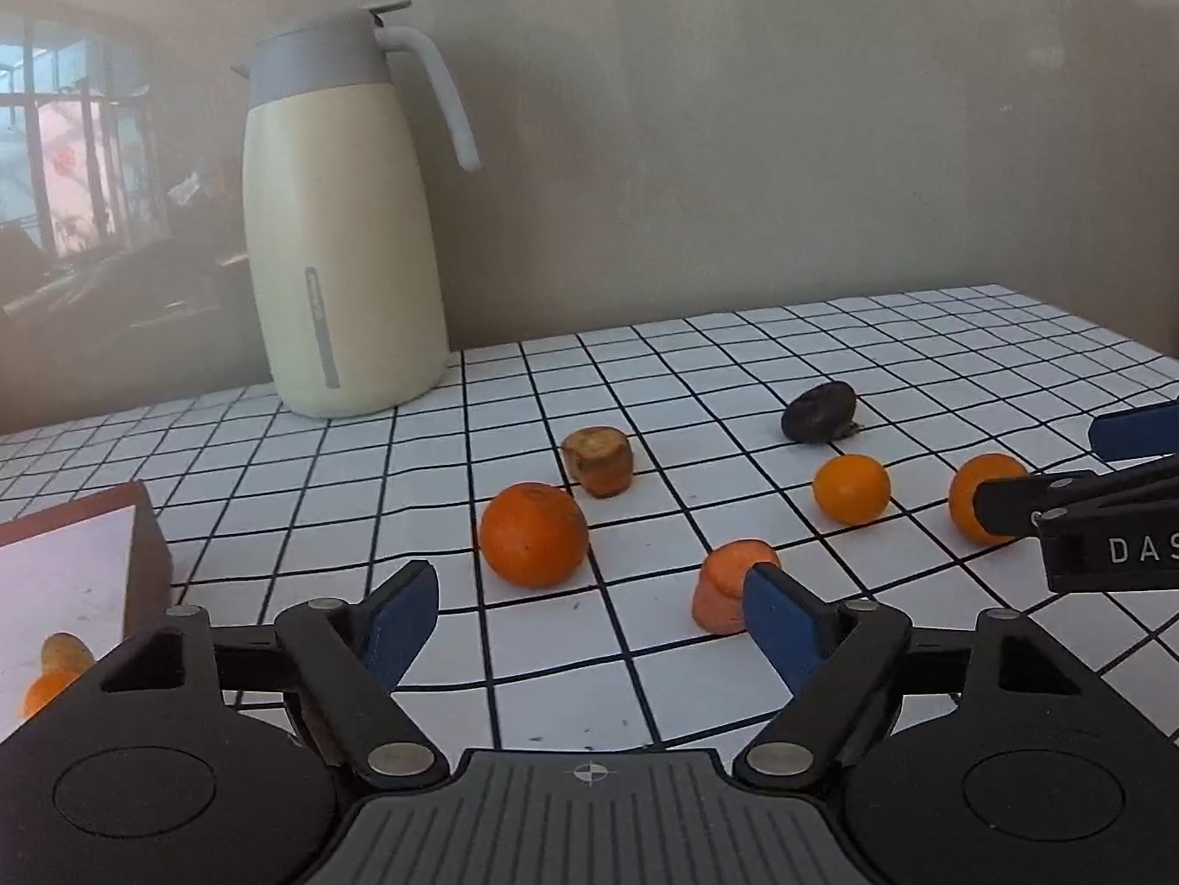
* **nearest pick (the brown carrot stub at pixel [719, 590], the dark fruit at pixel [819, 415]):** the brown carrot stub
* **farther one between the bigger orange at pixel [531, 536] and the tall cream jug at pixel [339, 239]:** the tall cream jug
* **the bigger orange at pixel [531, 536] aperture needed:** 41 mm
* **est. distance the bigger orange at pixel [531, 536] to the brown carrot stub at pixel [719, 590]:** 70 mm
* **spatial distance the dark fruit at pixel [819, 415] to the tall cream jug at pixel [339, 239]:** 295 mm
